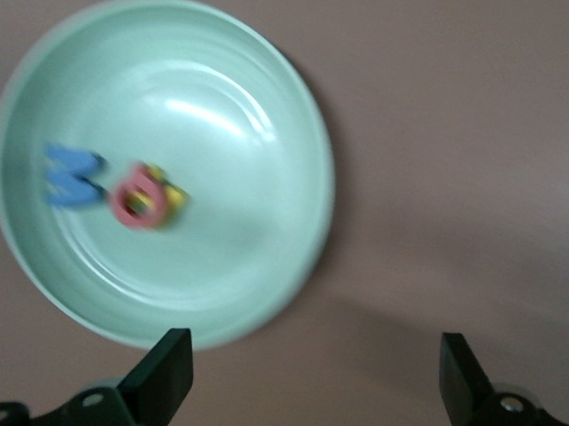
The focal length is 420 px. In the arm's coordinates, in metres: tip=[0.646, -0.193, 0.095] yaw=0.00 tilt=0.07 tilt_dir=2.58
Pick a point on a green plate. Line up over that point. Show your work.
Green plate: at (155, 80)
Going straight down, the gripper lands at: (336, 285)
Offset right in the picture ~ -0.109 m
Offset up in the picture ~ 0.129 m
Picture right, in the arm's axes = (cos(yaw), sin(yaw)) = (cos(0.00), sin(0.00)) = (1.000, 0.000)
Picture up, in the arm's axes = (-sin(yaw), cos(yaw)) = (0.000, 1.000)
Move = offset right * picture right + offset up * picture up = -0.109 * (1.000, 0.000) + 0.129 * (0.000, 1.000) = (-0.109, 0.129) m
New position = tip + move = (0.646, -0.193) + (-0.109, 0.129) = (0.537, -0.064) m
Length of the move = sqrt((-0.109)**2 + 0.129**2) = 0.169 m
Already lined up (within 0.02 m)? 0.169 >= 0.02, so no
